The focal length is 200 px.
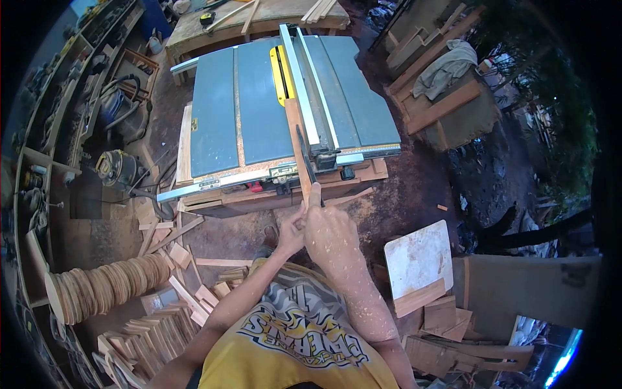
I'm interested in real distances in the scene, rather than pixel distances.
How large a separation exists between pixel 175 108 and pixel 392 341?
205.8 cm

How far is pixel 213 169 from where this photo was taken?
53.3 centimetres

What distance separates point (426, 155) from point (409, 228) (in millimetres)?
687

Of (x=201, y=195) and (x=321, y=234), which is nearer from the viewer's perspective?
(x=321, y=234)

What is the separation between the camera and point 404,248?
100.8 centimetres

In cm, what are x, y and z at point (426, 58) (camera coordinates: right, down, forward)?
(98.5, -116.9, 104.1)

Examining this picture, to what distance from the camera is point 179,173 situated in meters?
0.743

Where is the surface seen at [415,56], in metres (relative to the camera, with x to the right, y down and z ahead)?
(0.953, -1.243, 1.135)

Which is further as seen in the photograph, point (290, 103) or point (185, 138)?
point (185, 138)

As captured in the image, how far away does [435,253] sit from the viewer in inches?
40.01

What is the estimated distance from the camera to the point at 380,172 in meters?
0.894

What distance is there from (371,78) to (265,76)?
135.2 cm

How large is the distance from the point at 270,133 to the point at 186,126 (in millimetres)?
523

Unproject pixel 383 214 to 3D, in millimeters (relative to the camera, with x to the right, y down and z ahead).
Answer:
(611, 76, 1432)

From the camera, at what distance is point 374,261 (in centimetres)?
141.4

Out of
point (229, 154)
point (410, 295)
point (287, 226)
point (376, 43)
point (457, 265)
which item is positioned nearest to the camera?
point (287, 226)

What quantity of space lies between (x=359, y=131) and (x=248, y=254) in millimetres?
1114

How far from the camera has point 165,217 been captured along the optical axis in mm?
1226

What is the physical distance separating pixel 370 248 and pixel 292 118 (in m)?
1.167

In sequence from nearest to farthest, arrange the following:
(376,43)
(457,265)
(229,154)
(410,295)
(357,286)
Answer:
(357,286), (229,154), (410,295), (457,265), (376,43)

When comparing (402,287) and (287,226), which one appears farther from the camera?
(402,287)

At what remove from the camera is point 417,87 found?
1.302 metres

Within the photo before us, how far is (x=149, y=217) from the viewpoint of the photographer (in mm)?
1231
